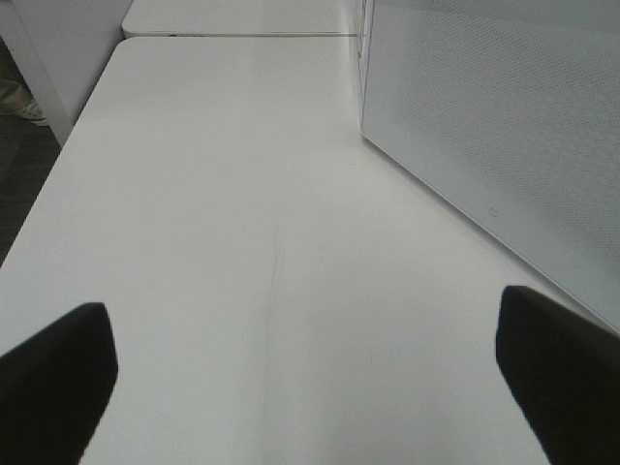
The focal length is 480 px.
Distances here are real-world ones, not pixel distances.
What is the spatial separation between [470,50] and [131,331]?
1.158ft

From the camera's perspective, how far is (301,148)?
0.545 metres

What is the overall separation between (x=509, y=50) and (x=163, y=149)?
0.371 m

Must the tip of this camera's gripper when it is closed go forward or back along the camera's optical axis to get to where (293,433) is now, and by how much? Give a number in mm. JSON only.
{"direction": "forward", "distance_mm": 222}

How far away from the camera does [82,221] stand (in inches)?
18.78

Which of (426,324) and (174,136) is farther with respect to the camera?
(174,136)

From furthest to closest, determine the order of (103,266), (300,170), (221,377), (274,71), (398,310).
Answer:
(274,71) > (300,170) > (103,266) > (398,310) > (221,377)

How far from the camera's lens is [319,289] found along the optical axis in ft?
1.384

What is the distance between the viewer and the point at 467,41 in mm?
372

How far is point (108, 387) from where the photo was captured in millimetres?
116

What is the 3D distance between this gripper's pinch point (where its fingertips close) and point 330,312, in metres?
0.291

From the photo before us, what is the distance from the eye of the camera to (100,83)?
0.633 m

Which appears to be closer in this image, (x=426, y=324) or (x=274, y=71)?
(x=426, y=324)

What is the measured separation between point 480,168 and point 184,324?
287 mm

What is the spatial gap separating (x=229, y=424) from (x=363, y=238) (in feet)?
0.661

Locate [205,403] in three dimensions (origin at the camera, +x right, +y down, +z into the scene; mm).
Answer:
(-76, 143, 358)

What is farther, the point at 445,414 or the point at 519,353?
the point at 445,414

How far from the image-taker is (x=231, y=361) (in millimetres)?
379

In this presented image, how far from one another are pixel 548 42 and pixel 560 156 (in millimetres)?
82

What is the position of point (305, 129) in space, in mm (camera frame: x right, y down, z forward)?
(-3, -97, 567)

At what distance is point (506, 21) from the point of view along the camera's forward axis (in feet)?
1.106

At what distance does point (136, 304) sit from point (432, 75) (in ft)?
1.065

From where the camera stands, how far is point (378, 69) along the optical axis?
0.474 meters

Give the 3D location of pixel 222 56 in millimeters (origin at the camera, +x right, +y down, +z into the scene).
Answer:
(-120, -217, 673)

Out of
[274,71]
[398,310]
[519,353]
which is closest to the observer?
[519,353]

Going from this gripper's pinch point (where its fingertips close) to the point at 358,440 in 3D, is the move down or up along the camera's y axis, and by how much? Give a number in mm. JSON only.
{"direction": "down", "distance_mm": 130}

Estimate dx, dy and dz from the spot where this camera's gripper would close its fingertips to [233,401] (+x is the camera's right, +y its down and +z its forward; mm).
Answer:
(-55, 110, 238)
